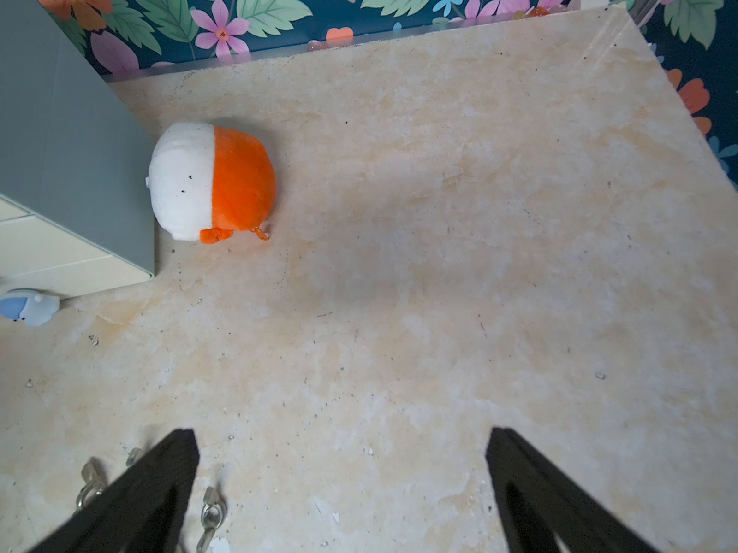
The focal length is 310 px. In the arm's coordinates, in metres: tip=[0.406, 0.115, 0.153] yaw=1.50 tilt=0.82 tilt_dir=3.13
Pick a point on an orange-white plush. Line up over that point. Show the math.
Orange-white plush: pixel (210, 177)
Going straight down, the gripper lands at: (342, 418)
Error right in the picture: about -0.093 m
Error up in the picture: about 0.152 m
Picture right, in the arm's axes = (cos(yaw), sin(yaw)) = (cos(1.50), sin(1.50)) = (0.071, 0.997)
Picture up, in the arm's axes = (-sin(yaw), cos(yaw)) = (-0.997, 0.071)
Move = error right * picture right + error up * picture up = -0.093 * (0.071, 0.997) + 0.152 * (-0.997, 0.071) = (-0.158, -0.082) m
Goal = tip + move = (0.406, 0.115) + (-0.158, -0.082) = (0.248, 0.033) m
Length of the move = sqrt((-0.158)^2 + (-0.082)^2) = 0.178 m
Lined up before moving (within 0.02 m)? 0.178 >= 0.02, so no
